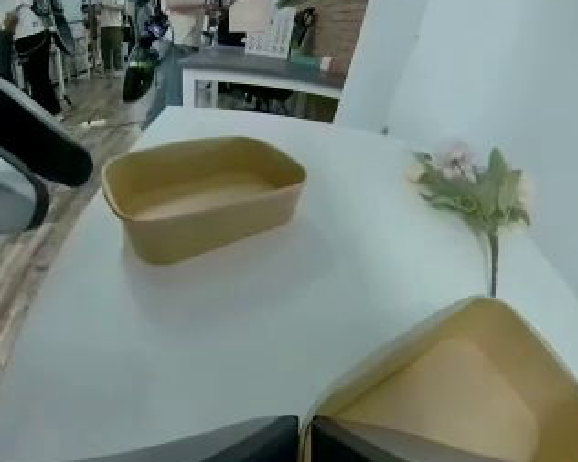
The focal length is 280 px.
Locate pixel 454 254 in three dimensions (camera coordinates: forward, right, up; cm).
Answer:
(28.6, 18.8, -2.2)

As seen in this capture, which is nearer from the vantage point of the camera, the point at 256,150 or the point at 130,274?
the point at 130,274

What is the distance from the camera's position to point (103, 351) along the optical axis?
0.472ft

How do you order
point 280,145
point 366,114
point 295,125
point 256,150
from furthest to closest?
point 366,114
point 295,125
point 280,145
point 256,150

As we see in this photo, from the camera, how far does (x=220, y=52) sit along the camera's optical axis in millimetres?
1521

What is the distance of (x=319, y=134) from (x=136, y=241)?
1.304 feet

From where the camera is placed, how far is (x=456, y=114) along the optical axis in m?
0.618

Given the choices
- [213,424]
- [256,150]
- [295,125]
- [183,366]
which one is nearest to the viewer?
[213,424]

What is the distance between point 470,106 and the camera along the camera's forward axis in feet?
1.953

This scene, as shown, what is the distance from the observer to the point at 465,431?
122mm

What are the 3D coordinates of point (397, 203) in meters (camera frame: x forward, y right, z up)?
(0.350, 0.141, 0.039)

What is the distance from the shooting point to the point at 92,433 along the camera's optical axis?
0.349ft

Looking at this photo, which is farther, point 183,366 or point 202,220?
point 202,220

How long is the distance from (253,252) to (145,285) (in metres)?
0.089

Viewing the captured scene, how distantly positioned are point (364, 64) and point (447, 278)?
2.561 feet

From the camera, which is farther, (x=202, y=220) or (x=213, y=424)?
(x=202, y=220)

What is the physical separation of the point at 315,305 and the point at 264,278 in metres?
0.045

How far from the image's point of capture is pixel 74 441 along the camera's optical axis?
100 millimetres

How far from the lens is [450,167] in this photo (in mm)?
380

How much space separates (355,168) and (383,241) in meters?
0.167

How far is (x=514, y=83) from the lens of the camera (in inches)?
18.27

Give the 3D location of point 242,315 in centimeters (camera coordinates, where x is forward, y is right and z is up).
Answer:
(18.3, -3.3, -5.7)

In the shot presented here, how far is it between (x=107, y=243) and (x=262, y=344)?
0.157m
